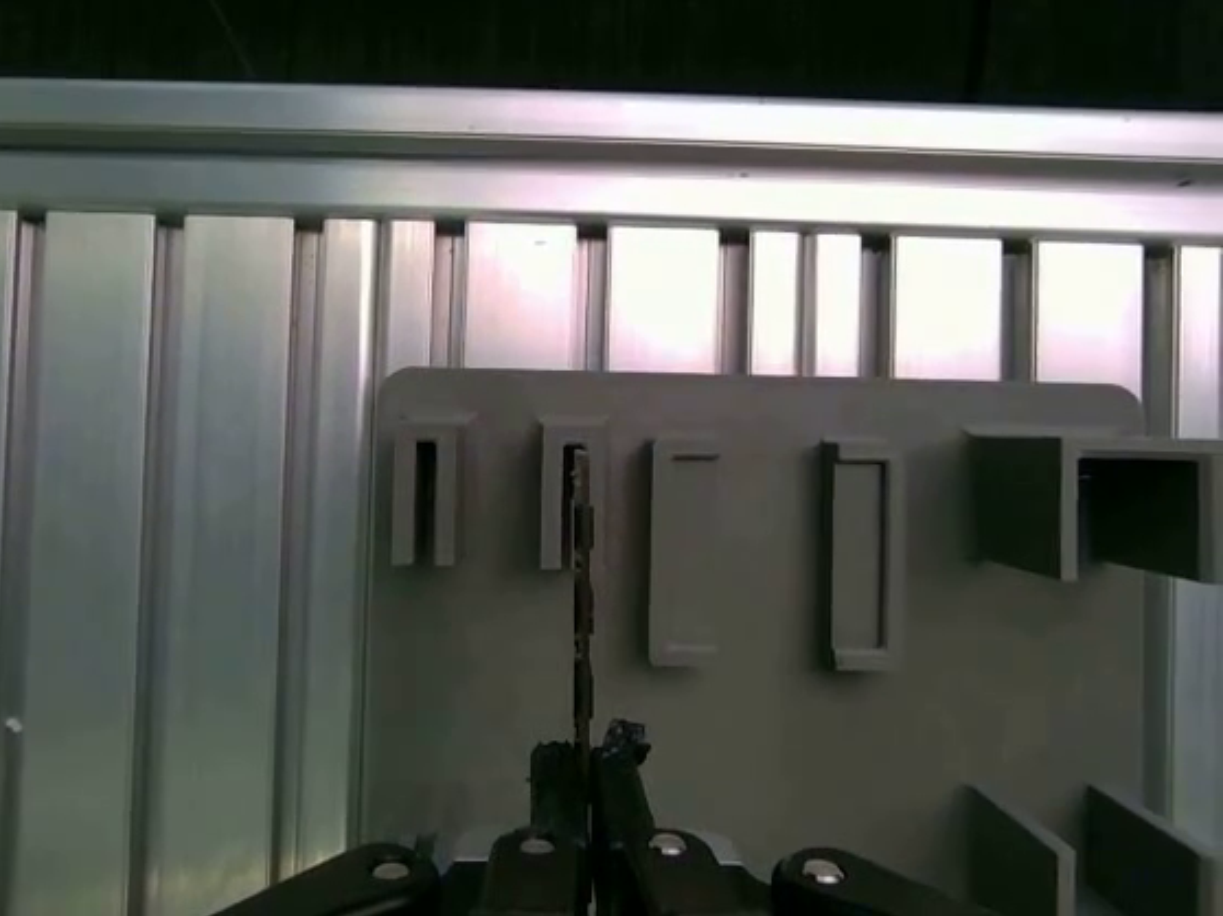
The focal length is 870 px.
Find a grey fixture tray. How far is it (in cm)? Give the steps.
Location: (869, 586)
Edges: (369, 635), (1142, 654)
Apparent size = √((1142 - 369)² + (654 - 635)²) = 773 px
Actual size ≈ 21.0 cm
Distance = focal length · actual size / apparent size = 870 · 21.0 / 773 = 23.6 cm
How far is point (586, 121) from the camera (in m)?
0.240
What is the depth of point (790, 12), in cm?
105.3
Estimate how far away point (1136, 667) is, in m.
0.232
